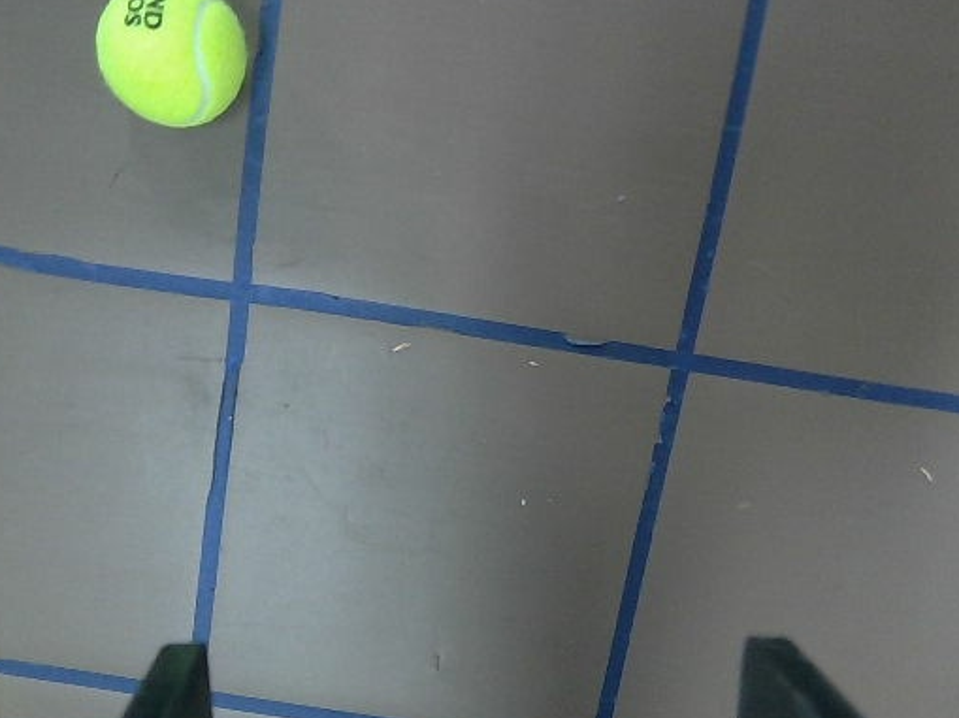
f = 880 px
The alignment correction needed for the tennis ball at pixel (172, 49) in the tool frame is 4.8 inches to the left and 6.3 inches up.
Measured along the approach axis, the fingertips are short of the tennis ball at pixel (172, 49) by 10.4 inches.
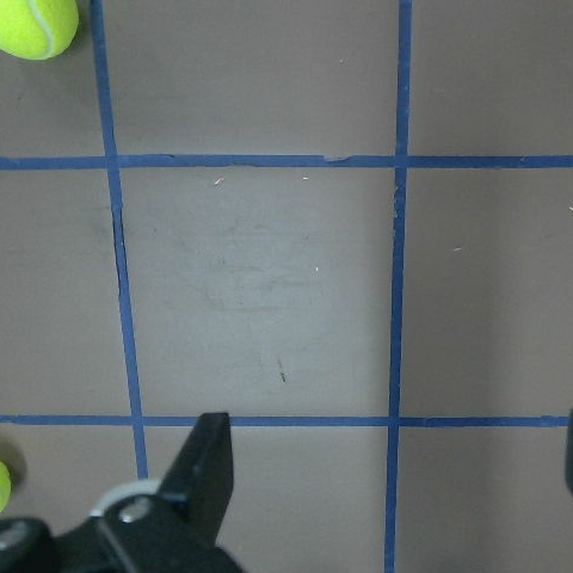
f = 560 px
The alignment correction needed for the tennis ball at pixel (29, 29) in the tool frame is 9.7 inches to the left and 6.5 inches up.
Measured along the approach axis, the fingertips are short of the tennis ball at pixel (29, 29) by 10.3 inches.
